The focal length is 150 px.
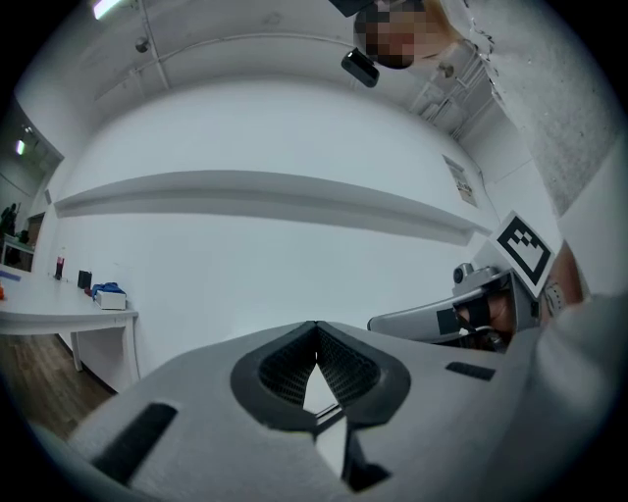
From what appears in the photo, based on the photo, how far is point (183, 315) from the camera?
52.8 centimetres

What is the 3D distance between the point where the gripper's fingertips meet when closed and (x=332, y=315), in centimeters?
61.5

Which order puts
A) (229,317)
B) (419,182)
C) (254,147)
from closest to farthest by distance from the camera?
(229,317), (254,147), (419,182)

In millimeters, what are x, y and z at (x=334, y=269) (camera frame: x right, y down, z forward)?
(95, 97, 726)

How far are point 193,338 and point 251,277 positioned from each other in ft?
1.362

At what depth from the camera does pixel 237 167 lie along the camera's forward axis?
23.32 inches

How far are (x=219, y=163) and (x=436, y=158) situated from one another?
1.649 metres

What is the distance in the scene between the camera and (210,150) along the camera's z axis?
0.594 metres

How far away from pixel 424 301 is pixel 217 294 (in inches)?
45.21

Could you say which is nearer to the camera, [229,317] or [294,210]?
[229,317]

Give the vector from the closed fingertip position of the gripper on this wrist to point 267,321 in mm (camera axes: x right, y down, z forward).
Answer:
(-220, 266, 496)

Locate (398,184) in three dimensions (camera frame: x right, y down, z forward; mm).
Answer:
(481, -373, 744)

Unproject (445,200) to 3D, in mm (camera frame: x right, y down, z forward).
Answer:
(937, -353, 827)

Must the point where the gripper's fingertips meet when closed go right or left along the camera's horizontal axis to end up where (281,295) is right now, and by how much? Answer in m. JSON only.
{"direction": "left", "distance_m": 0.162}

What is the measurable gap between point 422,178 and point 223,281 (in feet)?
4.365

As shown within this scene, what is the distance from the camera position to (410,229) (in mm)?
893

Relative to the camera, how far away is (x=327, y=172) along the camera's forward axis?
667 mm

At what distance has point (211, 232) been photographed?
2.157ft

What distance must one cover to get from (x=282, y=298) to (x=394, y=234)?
749 mm

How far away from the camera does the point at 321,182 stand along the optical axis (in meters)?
0.681

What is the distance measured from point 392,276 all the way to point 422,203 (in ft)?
1.588

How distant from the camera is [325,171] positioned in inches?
26.24

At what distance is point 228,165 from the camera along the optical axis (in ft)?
1.926

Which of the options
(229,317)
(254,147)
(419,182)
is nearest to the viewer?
(229,317)

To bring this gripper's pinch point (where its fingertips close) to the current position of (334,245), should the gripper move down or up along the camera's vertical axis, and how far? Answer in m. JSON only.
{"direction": "up", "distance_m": 0.075}

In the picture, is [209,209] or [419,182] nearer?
[209,209]
